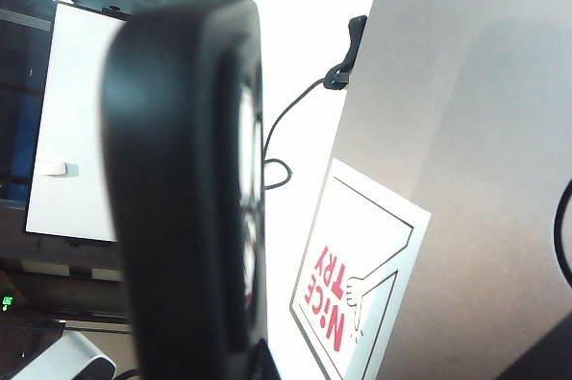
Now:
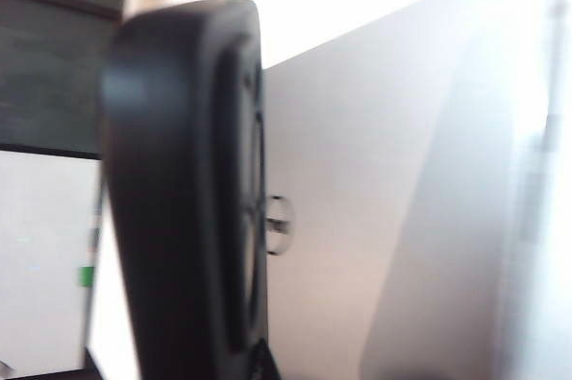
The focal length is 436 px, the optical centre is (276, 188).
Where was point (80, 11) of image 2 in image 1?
out of view
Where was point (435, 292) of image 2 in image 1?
out of view
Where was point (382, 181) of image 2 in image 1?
out of view
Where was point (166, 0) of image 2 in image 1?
out of view
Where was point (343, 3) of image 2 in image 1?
out of view
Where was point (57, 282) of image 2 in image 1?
hidden
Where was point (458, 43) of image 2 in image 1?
out of view
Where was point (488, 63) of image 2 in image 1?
out of view
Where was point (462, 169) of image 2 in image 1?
out of view
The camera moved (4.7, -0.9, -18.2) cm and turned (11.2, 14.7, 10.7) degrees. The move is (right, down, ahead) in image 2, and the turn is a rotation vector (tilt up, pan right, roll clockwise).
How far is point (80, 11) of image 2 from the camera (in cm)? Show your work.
Match in image 1: out of view, so can't triangulate
Estimated depth ≈ 249.7 cm
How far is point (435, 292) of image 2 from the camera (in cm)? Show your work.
Match in image 1: out of view, so can't triangulate
Estimated depth ≈ 18.1 cm
